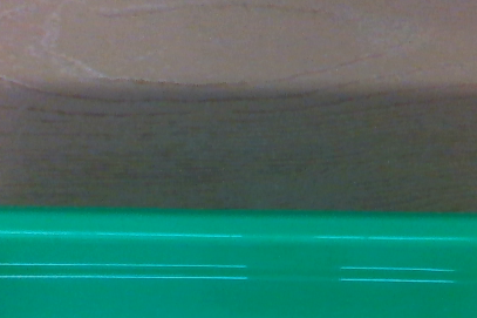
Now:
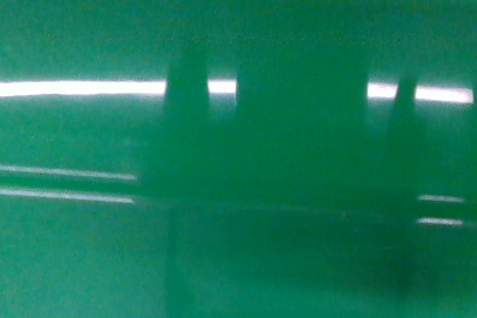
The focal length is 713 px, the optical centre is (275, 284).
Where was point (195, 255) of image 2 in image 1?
[270, 303]
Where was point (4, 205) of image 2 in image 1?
[173, 284]
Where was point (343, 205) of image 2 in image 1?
[344, 274]
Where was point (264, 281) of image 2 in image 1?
[306, 315]
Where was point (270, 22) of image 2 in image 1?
[302, 186]
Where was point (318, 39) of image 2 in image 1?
[327, 193]
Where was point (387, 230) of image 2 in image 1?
[367, 286]
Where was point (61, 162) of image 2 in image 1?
[201, 261]
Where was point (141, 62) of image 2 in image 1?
[239, 209]
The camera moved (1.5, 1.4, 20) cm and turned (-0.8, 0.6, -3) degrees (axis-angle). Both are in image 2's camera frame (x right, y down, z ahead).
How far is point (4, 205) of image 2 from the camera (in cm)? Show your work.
Match in image 1: (173, 284)
Lens distortion: small
With the camera's turn undone = (173, 284) rotated by (0.8, -0.6, 3) degrees = (166, 268)
Disparity in x = 166 - 4 = 162 px
Pixels from centre = 166 - 275 = -109 px
Depth = (focal length * move right - pixels from centre * move ahead) / disparity = (713 * 1.5 - (-109) * 20) / 162 = (1069.5 - (-2180)) / 162 = 3249.5 / 162 = 20.1 cm
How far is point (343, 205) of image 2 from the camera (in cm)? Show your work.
Match in image 1: (344, 274)
Lens distortion: small
With the camera's turn undone = (344, 274) rotated by (0.8, -0.6, 3) degrees = (337, 267)
Disparity in y = 267 - 205 = 62 px
Pixels from centre = 267 - 284 = -17 px
Depth = (focal length * move down - pixels from centre * move ahead) / disparity = (713 * 1.4 - (-17) * 20) / 62 = (998.2 - (-340)) / 62 = 1338.2 / 62 = 21.6 cm
